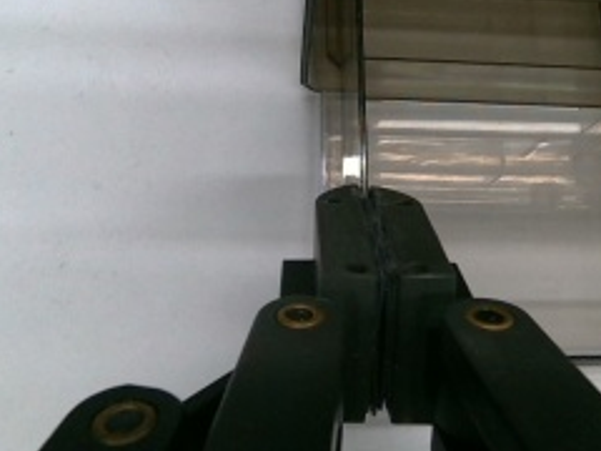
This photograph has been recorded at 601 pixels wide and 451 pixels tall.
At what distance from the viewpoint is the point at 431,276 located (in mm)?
78

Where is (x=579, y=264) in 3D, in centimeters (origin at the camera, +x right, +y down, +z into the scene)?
(6.9, 1.0, 13.0)

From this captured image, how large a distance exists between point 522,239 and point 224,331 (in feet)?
0.25

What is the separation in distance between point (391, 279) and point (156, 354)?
6.6 centimetres

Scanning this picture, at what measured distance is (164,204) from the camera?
131 millimetres

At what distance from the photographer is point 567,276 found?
0.13 meters

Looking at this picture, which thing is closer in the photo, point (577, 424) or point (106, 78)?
point (577, 424)

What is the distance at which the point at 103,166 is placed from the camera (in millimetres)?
133

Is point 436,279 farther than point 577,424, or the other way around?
point 436,279

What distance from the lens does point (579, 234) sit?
13.2cm

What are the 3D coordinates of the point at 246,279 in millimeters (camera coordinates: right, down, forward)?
(-12, 13, 127)

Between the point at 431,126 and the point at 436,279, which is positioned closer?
the point at 436,279

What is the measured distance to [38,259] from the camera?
12.7 centimetres

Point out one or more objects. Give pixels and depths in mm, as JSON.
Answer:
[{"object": "smoky box", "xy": [599, 144], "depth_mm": 137}]

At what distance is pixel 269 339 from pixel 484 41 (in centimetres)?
11.2

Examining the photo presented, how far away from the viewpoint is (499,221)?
132 millimetres

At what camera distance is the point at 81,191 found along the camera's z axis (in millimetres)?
131

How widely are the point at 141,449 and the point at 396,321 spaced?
0.04 meters
